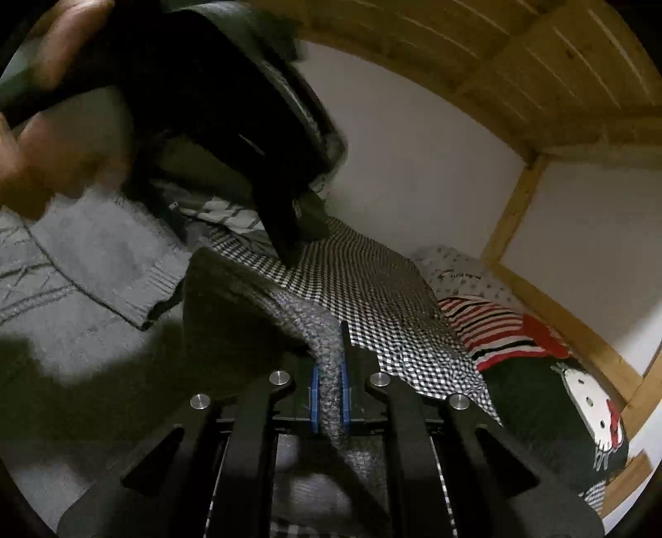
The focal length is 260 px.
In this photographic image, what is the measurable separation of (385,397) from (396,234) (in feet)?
3.774

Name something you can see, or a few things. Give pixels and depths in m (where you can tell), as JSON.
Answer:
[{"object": "dotted pillow", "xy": [455, 265], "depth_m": 0.856}, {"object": "grey cable-knit sweater", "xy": [95, 265]}]

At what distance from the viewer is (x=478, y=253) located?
3.734 ft

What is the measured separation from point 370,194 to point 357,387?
44.17 inches

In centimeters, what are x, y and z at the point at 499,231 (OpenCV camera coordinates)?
(86.0, -18.6, 107.6)

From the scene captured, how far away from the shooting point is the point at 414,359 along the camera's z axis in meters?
0.385

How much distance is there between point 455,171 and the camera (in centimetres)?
103.6

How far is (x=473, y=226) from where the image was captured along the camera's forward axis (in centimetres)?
110.4

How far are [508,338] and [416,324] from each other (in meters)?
0.239

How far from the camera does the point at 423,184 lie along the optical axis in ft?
3.520

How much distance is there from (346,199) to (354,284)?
685mm

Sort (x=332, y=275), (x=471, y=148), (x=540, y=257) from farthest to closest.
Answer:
(x=471, y=148) > (x=540, y=257) > (x=332, y=275)

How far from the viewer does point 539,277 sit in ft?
2.476

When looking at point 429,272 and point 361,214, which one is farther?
point 361,214

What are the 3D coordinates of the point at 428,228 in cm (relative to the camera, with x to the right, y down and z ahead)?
(46.7, -19.2, 113.3)

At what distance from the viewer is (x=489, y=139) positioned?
0.962m

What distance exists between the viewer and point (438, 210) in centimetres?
110.1

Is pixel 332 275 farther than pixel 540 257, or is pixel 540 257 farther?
pixel 540 257
